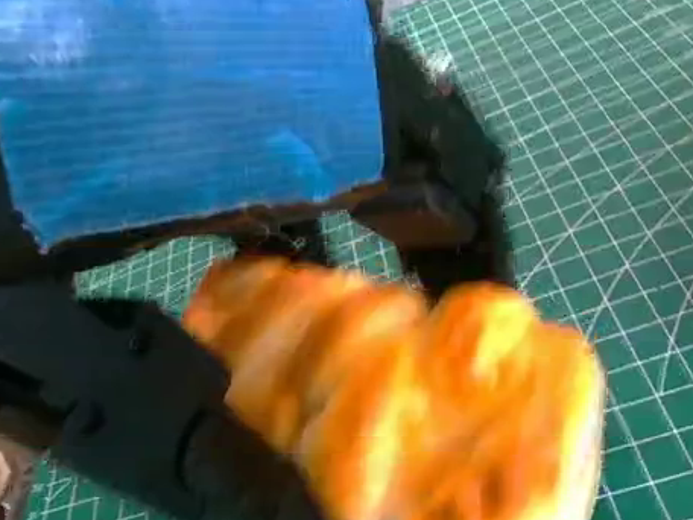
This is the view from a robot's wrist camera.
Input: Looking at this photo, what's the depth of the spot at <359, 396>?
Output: about 6.6 cm
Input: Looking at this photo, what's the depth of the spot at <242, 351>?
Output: about 7.5 cm
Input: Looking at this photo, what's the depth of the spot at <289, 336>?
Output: about 7.5 cm
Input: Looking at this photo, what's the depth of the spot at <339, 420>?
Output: about 6.5 cm
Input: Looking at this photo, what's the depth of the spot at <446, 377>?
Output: about 6.6 cm
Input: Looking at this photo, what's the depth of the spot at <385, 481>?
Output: about 6.2 cm
